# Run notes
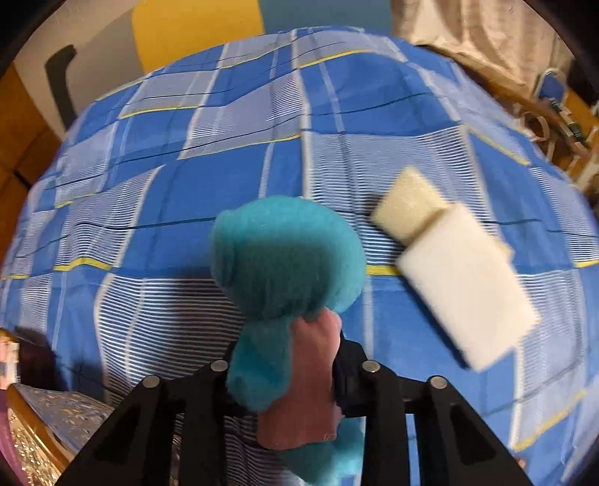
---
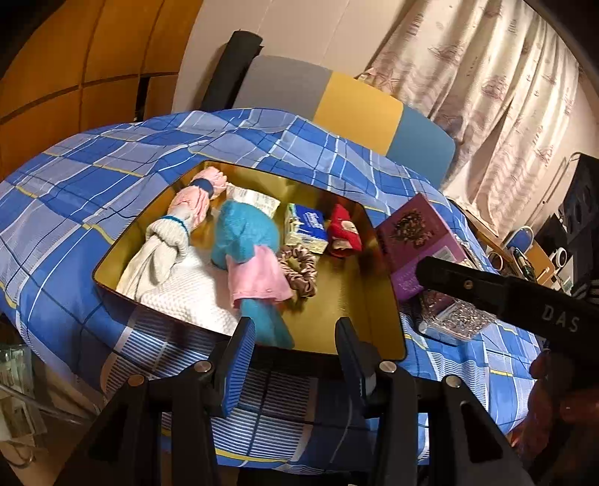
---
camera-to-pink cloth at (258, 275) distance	0.185 m
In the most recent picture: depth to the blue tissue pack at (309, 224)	0.303 m
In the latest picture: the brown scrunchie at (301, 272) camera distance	0.256 m
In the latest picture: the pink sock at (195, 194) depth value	0.257 m
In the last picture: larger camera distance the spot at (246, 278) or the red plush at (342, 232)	the red plush at (342, 232)
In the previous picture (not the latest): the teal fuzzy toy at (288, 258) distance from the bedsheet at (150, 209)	0.172 m
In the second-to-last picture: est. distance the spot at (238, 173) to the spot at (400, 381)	0.189 m
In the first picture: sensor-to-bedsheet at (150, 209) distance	0.182 m
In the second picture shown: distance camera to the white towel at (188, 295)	0.176 m
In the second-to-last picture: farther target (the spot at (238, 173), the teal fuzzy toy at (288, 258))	the spot at (238, 173)
